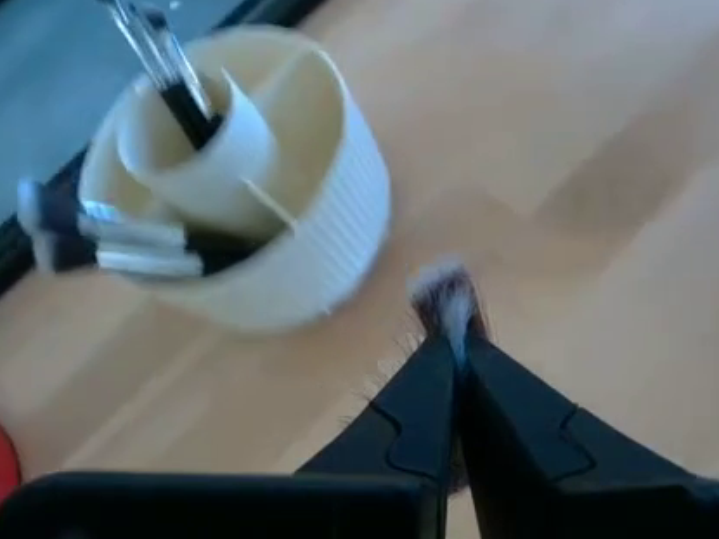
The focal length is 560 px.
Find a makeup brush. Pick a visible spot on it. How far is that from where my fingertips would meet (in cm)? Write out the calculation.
Where the fingertips would meet: at (434, 360), depth ≈ 11.0 cm
Makeup brush: at (63, 253), depth ≈ 24.7 cm
Ahead = object depth - fingertip depth = 24.7 - 11.0 = 13.7 cm
Right of the fingertips ≈ -15.2 cm
Down from the fingertips ≈ -2.3 cm
Distance = √(ahead² + right² + down²) = √(13.7² + (-15.2)² + (-2.3)²) = 20.6 cm
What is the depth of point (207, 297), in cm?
24.8
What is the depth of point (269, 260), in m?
0.237
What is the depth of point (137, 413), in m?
0.331
